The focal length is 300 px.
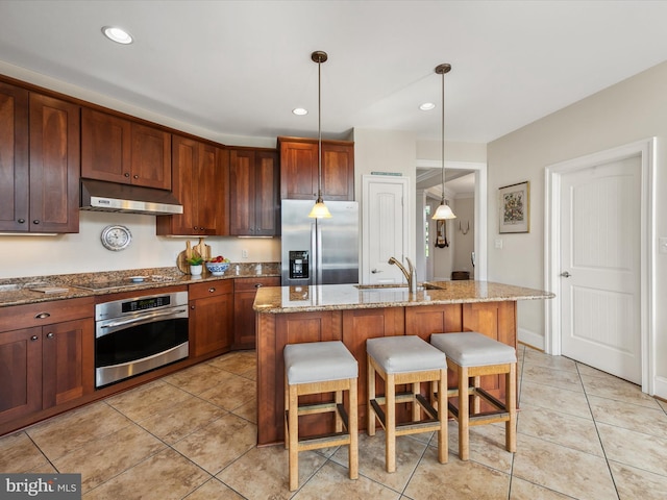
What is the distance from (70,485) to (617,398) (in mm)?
3703

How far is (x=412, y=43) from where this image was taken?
6.94 ft

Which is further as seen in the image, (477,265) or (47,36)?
(477,265)

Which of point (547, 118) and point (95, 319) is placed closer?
point (95, 319)

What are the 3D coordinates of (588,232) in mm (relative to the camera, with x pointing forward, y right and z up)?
(3010, 2539, 171)

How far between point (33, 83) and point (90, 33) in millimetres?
954

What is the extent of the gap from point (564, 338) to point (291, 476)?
3259 mm

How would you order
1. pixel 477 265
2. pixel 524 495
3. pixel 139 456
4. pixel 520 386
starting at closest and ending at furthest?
pixel 524 495
pixel 139 456
pixel 520 386
pixel 477 265

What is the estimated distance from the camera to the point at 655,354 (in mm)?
2426

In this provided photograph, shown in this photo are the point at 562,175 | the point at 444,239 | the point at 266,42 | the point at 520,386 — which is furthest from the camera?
the point at 444,239

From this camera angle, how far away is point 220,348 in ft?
11.0

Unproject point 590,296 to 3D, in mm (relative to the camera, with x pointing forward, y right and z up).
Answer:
(3023, 2572, -464)

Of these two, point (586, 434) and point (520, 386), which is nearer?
point (586, 434)

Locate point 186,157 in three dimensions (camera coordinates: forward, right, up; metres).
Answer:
(3.27, -1.60, 1.00)

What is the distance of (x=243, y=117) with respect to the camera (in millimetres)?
3385

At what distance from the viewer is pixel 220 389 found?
2623mm

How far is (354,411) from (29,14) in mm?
3012

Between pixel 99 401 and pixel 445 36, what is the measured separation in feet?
12.3

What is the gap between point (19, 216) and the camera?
7.17ft

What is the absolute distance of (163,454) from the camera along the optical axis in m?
1.79

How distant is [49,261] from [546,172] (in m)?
4.94

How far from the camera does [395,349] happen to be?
1.71 meters

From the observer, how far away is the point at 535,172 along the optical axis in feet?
11.5
